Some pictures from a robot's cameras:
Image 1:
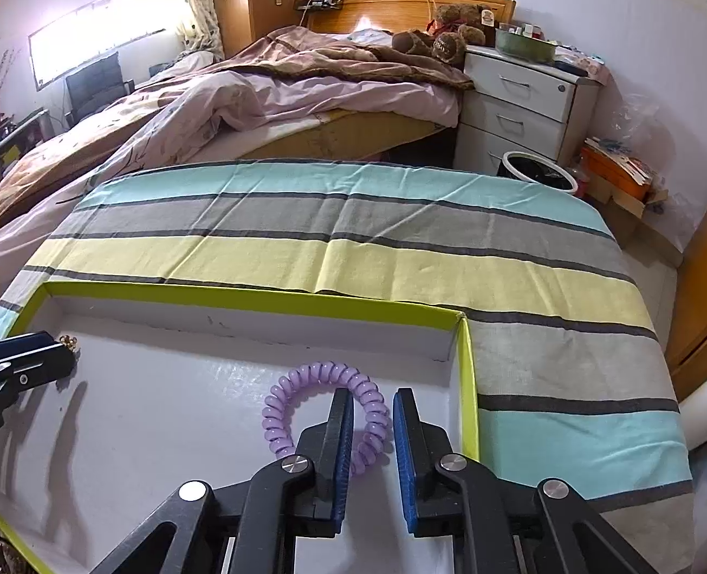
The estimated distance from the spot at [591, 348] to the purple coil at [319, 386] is 15 cm.
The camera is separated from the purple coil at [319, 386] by 14 cm.
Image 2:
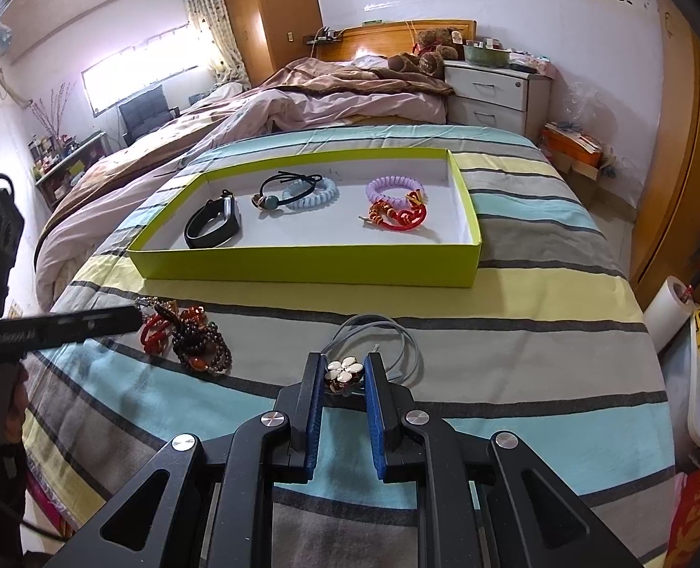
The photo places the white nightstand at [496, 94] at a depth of 89 cm.
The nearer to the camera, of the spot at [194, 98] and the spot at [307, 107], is the spot at [307, 107].
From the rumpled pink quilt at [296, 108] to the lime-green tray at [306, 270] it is 87 cm.
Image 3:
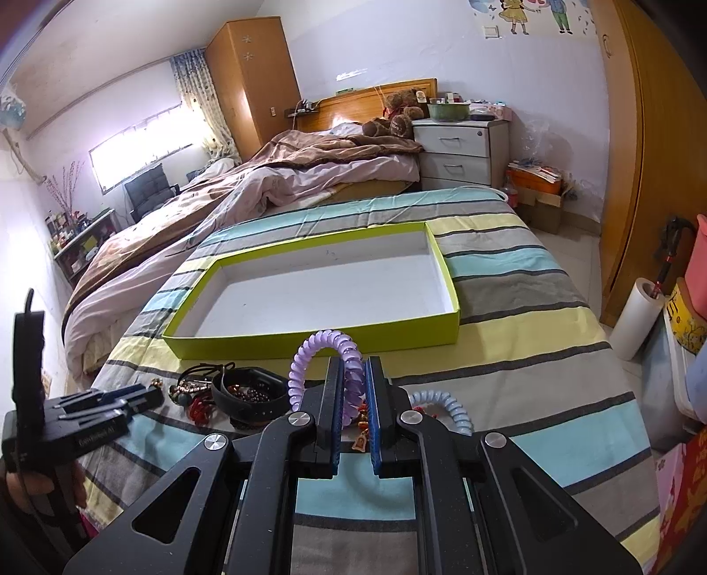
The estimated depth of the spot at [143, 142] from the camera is 184 cm.
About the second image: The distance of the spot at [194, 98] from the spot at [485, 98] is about 261 cm.
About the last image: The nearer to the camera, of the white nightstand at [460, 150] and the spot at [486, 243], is the spot at [486, 243].
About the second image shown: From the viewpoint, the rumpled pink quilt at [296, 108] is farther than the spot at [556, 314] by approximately 68 cm.
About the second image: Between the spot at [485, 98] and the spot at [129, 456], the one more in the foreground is the spot at [129, 456].
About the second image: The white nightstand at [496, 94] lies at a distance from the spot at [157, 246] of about 126 cm.
